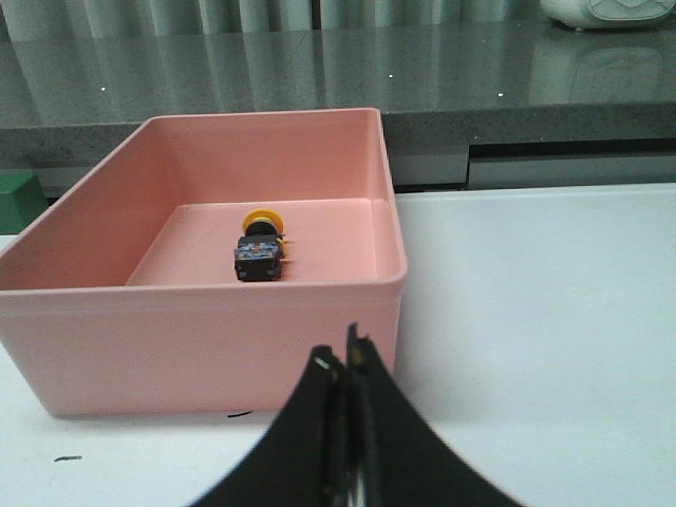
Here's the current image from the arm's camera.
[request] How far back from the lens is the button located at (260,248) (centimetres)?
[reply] 44 cm
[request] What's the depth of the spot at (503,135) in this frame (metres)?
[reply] 0.55 m
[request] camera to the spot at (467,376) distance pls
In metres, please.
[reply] 0.34 m
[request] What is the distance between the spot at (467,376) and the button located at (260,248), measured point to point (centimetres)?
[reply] 19 cm
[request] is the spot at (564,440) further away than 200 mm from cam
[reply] yes
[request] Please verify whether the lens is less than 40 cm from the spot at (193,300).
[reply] yes
